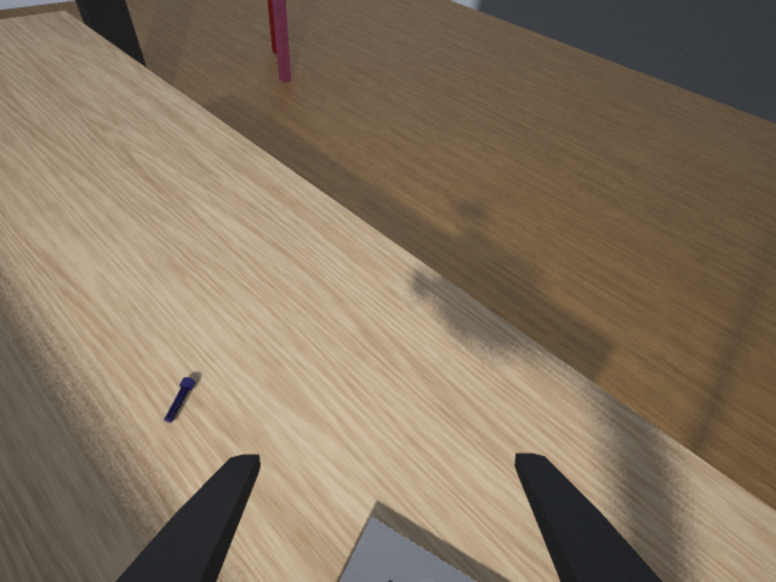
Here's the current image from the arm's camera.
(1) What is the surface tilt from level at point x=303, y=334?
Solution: 0°.
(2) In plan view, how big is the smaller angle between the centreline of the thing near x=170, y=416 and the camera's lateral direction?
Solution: 81°.
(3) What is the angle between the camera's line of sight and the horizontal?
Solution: 49°.
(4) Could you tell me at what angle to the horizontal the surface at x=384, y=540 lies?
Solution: 0°.
